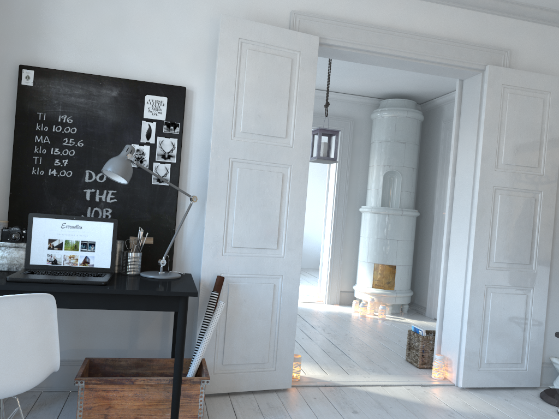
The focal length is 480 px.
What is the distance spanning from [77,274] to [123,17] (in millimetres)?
1594

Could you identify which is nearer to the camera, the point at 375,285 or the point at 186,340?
the point at 186,340

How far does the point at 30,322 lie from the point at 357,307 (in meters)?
4.73

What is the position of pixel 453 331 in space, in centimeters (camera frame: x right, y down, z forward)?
(131, 85, 366)

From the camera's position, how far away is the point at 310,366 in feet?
12.3

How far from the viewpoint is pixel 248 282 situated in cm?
307

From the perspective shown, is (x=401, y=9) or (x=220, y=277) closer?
(x=220, y=277)

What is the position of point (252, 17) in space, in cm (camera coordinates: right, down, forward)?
(-18, -131, 314)

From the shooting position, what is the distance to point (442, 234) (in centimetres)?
597

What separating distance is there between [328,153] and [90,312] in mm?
2685

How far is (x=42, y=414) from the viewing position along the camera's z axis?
8.48 ft

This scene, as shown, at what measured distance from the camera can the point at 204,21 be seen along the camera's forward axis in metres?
3.08

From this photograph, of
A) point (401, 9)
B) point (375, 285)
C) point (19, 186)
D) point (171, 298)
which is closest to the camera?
point (171, 298)

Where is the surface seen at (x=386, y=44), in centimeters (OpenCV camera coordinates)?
(73, -120, 333)

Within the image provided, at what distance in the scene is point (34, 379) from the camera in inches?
71.5

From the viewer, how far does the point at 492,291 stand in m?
3.53

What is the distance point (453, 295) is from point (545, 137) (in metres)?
1.36

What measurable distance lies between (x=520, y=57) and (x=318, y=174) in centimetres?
706

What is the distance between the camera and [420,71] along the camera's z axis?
11.9ft

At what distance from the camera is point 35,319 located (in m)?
1.76

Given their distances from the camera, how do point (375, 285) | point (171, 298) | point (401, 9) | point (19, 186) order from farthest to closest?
point (375, 285) → point (401, 9) → point (19, 186) → point (171, 298)

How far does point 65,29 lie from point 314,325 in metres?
3.62

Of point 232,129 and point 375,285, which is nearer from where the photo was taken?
point 232,129
